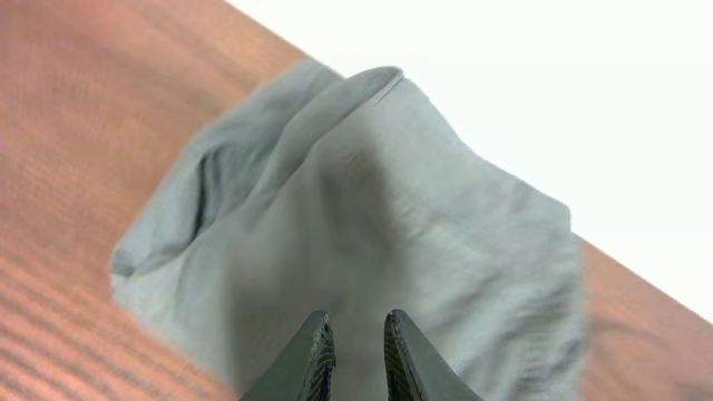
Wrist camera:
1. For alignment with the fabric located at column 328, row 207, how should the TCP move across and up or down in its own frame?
Left: 2.0 centimetres and down: 3.8 centimetres
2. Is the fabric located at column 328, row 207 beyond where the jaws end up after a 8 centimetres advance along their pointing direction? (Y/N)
Y
